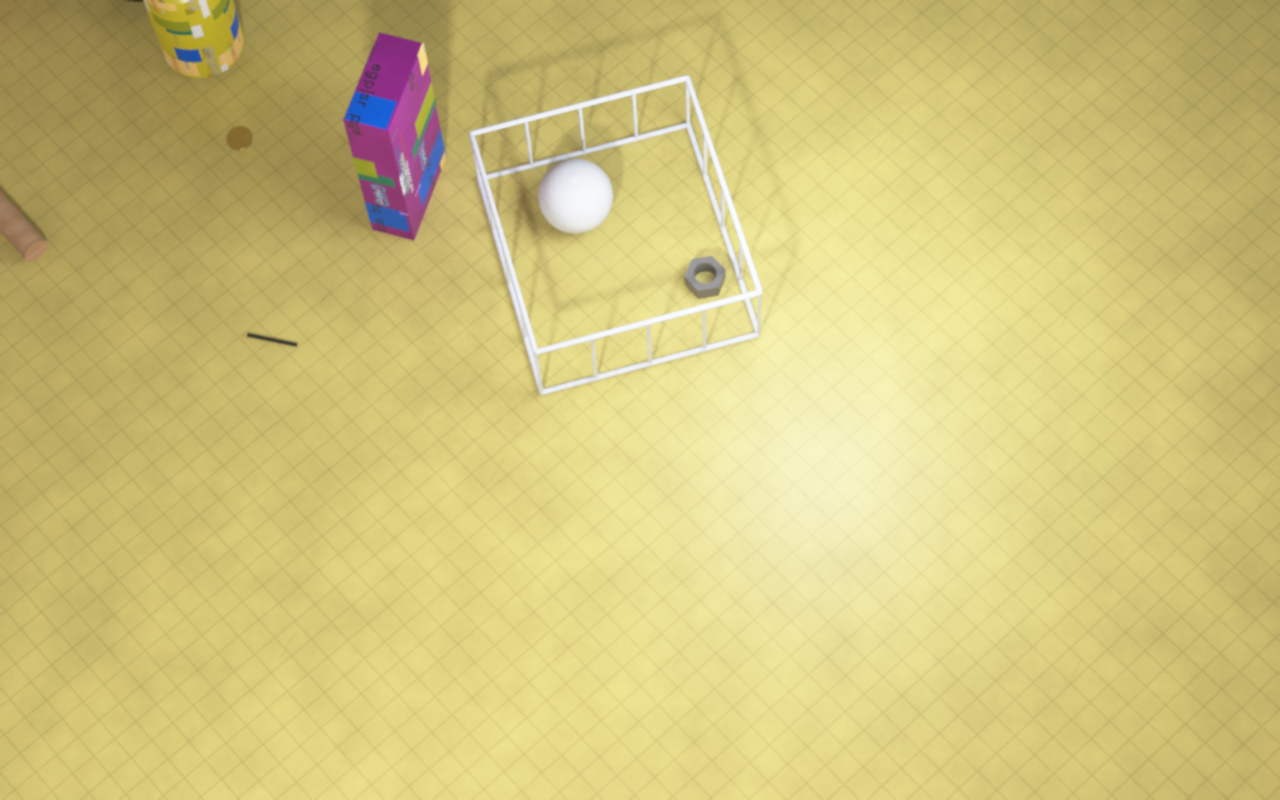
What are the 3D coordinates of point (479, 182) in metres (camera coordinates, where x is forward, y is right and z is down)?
(2.320, -0.146, -0.197)

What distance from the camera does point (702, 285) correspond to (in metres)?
2.257

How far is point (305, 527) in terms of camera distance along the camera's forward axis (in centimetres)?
219.2

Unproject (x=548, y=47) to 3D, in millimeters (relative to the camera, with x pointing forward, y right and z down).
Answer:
(2383, -85, -329)

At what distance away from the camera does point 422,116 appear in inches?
87.33

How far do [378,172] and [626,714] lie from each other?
0.511 metres

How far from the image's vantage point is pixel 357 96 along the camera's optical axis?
2140mm

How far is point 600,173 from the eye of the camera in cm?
226.4

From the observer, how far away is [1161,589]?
214.6 cm

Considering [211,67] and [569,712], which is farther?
[211,67]

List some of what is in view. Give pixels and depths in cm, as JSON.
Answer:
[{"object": "box", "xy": [395, 135], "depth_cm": 214.9}, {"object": "nut", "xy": [705, 267], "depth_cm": 227.4}]

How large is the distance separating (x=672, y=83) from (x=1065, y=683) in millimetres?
626

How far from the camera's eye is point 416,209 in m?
2.281

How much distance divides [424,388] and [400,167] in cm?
19.7

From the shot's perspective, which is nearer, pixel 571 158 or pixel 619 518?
pixel 619 518

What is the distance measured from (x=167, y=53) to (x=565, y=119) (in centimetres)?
37.2

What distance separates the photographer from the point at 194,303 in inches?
89.92

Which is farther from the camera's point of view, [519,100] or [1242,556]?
[519,100]
